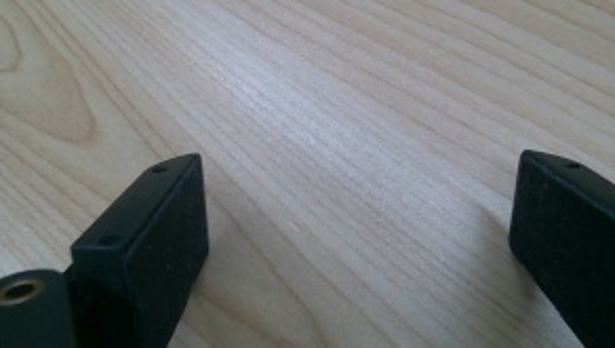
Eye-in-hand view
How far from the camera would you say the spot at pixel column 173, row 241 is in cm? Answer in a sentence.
The camera sees the spot at pixel column 173, row 241 at a depth of 7.4 cm.

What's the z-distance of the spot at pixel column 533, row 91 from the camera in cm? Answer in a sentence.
The spot at pixel column 533, row 91 sits 12.6 cm from the camera.

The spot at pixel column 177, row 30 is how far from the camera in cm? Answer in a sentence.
The range from the camera to the spot at pixel column 177, row 30 is 13.8 cm.

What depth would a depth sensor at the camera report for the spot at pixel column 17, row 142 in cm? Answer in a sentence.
The spot at pixel column 17, row 142 sits 12.1 cm from the camera.

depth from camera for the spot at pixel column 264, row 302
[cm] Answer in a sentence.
The camera sees the spot at pixel column 264, row 302 at a depth of 10.2 cm.

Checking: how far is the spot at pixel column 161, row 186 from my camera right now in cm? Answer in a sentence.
The estimated depth of the spot at pixel column 161, row 186 from the camera is 7.6 cm.

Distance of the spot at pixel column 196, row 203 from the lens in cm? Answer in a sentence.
The camera is separated from the spot at pixel column 196, row 203 by 8.6 cm.

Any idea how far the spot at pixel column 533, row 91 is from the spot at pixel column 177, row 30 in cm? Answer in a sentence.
The spot at pixel column 177, row 30 lies at a distance from the spot at pixel column 533, row 91 of about 10.6 cm.

